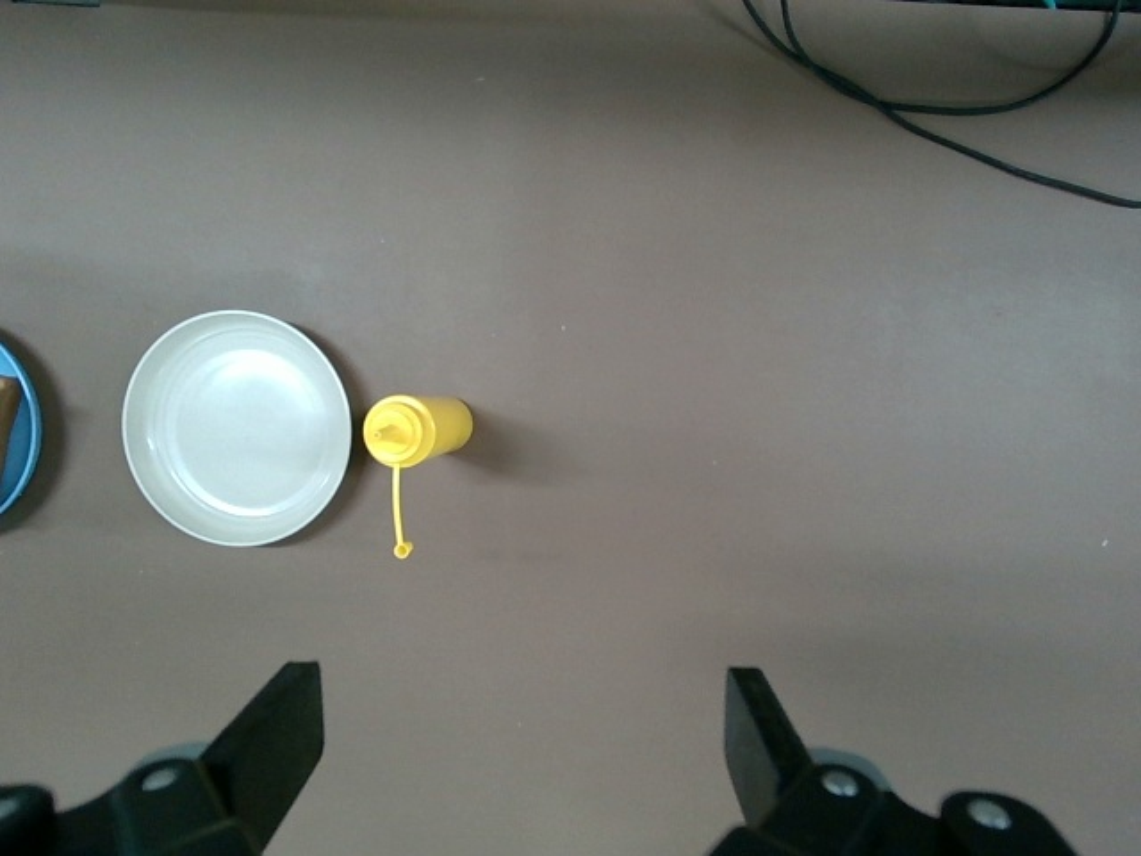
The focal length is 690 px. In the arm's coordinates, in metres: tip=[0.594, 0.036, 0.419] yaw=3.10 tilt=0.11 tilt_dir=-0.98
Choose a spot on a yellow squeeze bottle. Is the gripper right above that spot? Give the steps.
Yellow squeeze bottle: at (410, 428)
Going straight down, the gripper lands at: (591, 489)
Offset right in the picture ≈ -0.109 m
Offset up in the picture ≈ 0.055 m
Picture right, in the arm's axes = (cos(yaw), sin(yaw)) = (cos(3.10), sin(3.10)) = (-0.999, 0.042)
Picture up, in the arm's axes = (-sin(yaw), cos(yaw)) = (-0.042, -0.999)
Move = offset right × picture right + offset up × picture up = -0.109 × (-0.999, 0.042) + 0.055 × (-0.042, -0.999) = (0.107, -0.060) m
New position = tip + move = (0.594, 0.036) + (0.107, -0.060) = (0.701, -0.024) m
Distance to move = √(0.107² + (-0.060)²) = 0.123 m
Lined up (within 0.02 m)? 0.123 ≥ 0.02, so no
